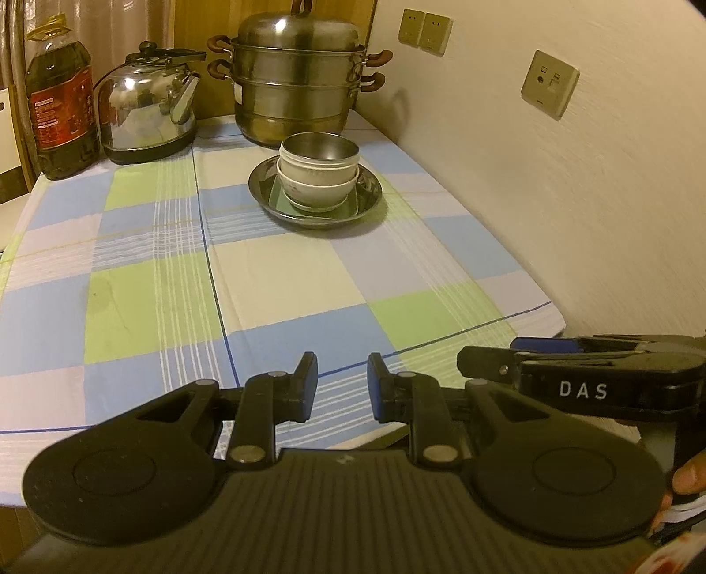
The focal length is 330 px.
Q1. Which is nearer to the camera, would you say: the spot at pixel <525, 302> or the spot at pixel <150, 140>? Answer in a sentence.
A1. Between the spot at pixel <525, 302> and the spot at pixel <150, 140>, the one more in the foreground is the spot at pixel <525, 302>.

Q2. ok so the spot at pixel <261, 254> and the spot at pixel <312, 443>, which one is further away from the camera in this shot
Answer in a sentence.
A2. Between the spot at pixel <261, 254> and the spot at pixel <312, 443>, the object deeper in the scene is the spot at pixel <261, 254>.

Q3. Estimate the camera's range to the spot at pixel <152, 478>. Use cm. Answer in a sentence.
A3. Looking through the camera, the spot at pixel <152, 478> is about 4.6cm away.

Q4. Do you think the spot at pixel <128, 219> or the spot at pixel <99, 393> is closer to the camera? Answer in a sentence.
A4. Between the spot at pixel <99, 393> and the spot at pixel <128, 219>, the nearer to the camera turns out to be the spot at pixel <99, 393>.

